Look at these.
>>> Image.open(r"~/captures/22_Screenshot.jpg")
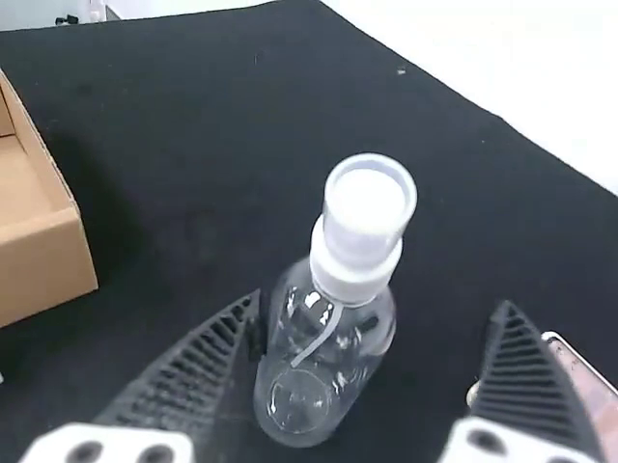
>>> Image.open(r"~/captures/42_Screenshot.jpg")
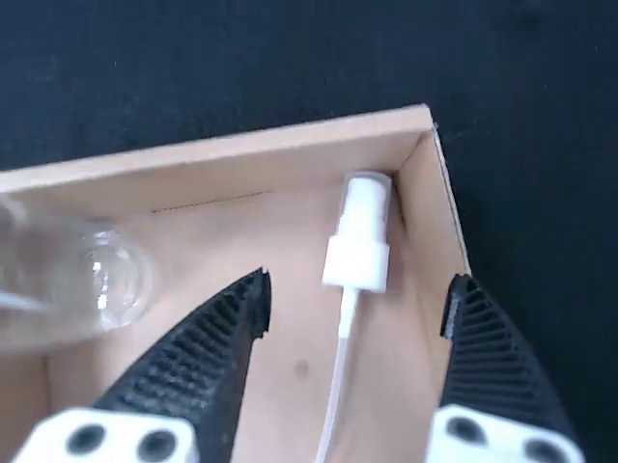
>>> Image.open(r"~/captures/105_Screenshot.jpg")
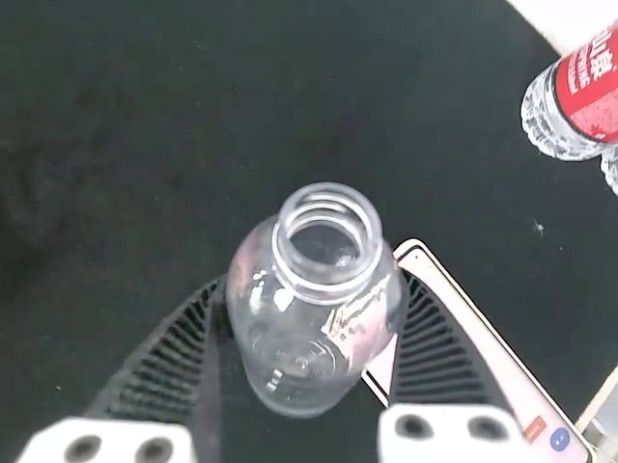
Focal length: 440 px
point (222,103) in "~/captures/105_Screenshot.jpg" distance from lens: 257 mm.
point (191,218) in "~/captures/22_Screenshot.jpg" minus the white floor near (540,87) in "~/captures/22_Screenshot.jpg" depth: -137 mm.
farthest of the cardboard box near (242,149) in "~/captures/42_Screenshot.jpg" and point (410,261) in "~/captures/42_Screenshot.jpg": Point (410,261) in "~/captures/42_Screenshot.jpg".
